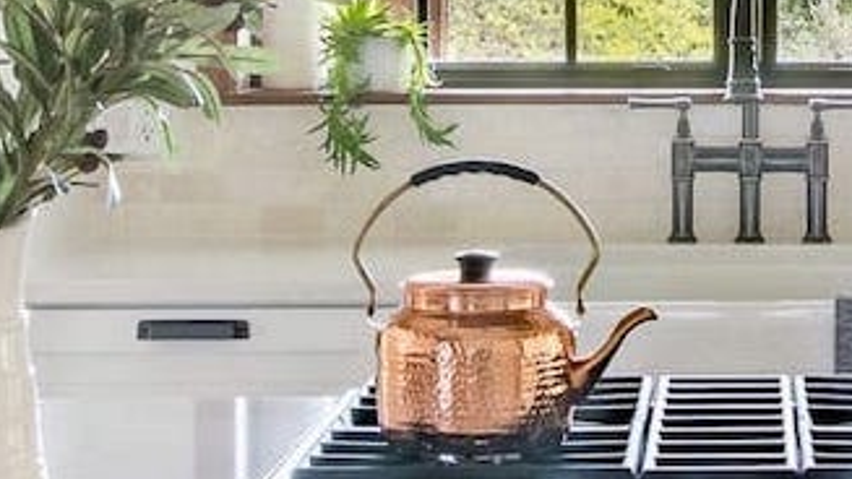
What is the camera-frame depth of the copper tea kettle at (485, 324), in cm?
263.3
